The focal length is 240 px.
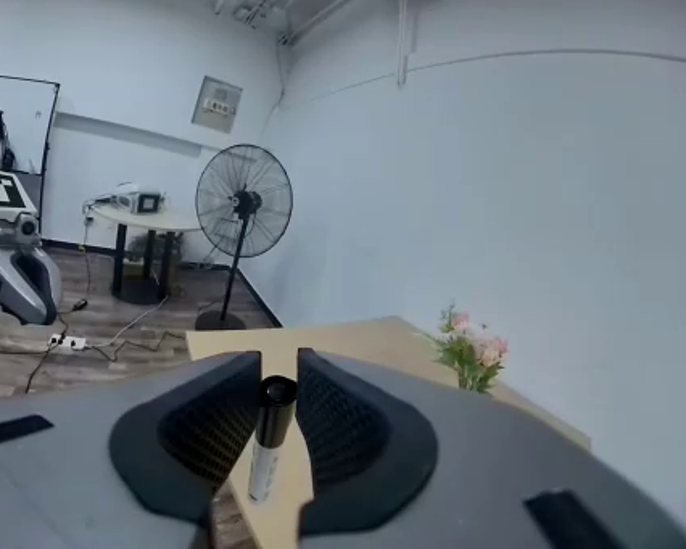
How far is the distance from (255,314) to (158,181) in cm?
177.8

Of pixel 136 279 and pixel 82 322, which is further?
pixel 136 279

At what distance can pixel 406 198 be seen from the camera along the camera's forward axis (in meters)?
1.290

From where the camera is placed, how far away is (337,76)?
1649mm

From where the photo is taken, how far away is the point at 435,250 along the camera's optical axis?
1.180 m

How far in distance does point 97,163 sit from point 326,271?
250.6 cm

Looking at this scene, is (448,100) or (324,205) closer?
(448,100)

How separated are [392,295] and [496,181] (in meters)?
0.747

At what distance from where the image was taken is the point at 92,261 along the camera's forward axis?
1.643m

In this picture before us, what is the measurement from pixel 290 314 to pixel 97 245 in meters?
2.277

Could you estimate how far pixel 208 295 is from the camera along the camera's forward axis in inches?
85.28

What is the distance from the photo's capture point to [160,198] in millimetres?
1543

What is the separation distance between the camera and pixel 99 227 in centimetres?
173.3

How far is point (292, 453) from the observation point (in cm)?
41.2

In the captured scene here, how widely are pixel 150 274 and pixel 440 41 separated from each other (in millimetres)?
3015

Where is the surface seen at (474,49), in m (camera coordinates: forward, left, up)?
(0.907, -0.760, 1.085)

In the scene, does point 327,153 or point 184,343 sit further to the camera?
point 327,153

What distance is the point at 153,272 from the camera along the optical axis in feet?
6.535

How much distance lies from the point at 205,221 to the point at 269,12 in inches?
94.19

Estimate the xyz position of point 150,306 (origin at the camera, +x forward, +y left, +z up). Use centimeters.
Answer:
(159.4, 152.5, -32.8)

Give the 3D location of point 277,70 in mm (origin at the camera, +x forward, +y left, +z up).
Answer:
(2205, 662, 2438)
